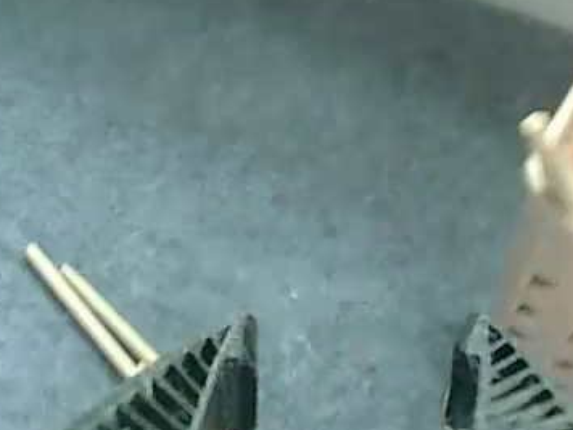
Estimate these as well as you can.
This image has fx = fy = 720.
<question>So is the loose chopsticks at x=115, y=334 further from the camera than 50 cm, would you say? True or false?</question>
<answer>False</answer>
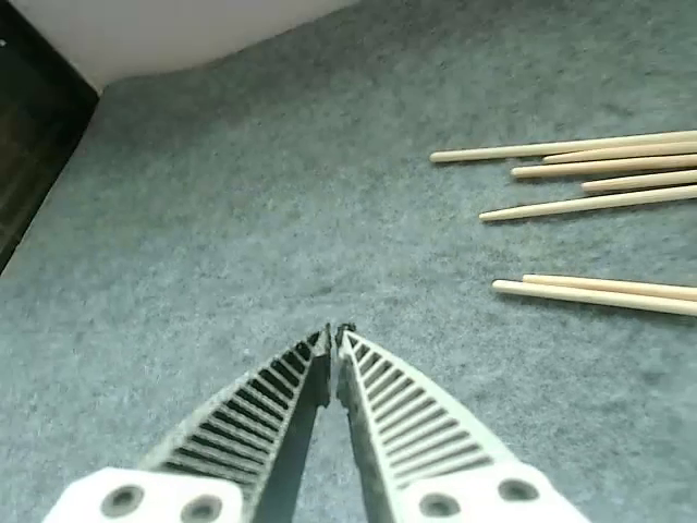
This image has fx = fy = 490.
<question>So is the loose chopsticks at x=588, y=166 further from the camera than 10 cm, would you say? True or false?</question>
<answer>True</answer>
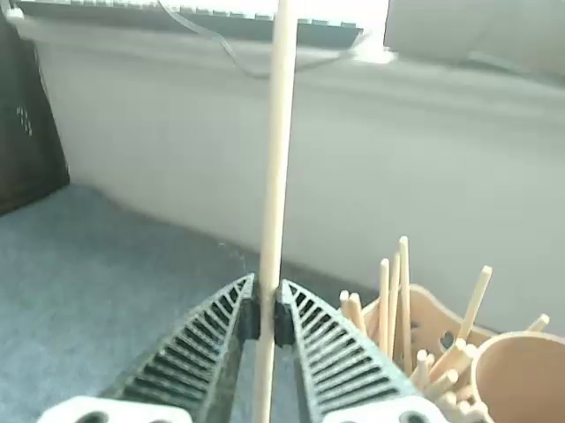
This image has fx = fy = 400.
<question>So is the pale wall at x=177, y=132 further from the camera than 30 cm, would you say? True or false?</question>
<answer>True</answer>
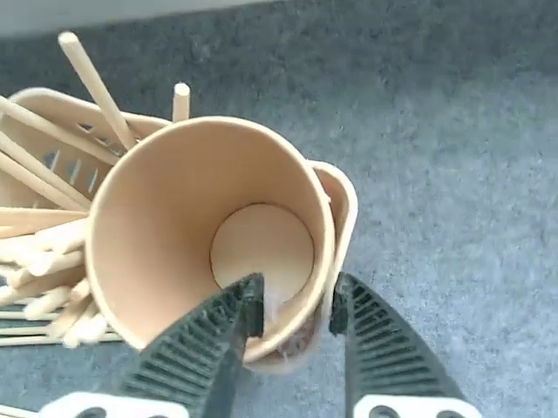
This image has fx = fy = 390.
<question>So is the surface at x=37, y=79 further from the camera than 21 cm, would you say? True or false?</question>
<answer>True</answer>
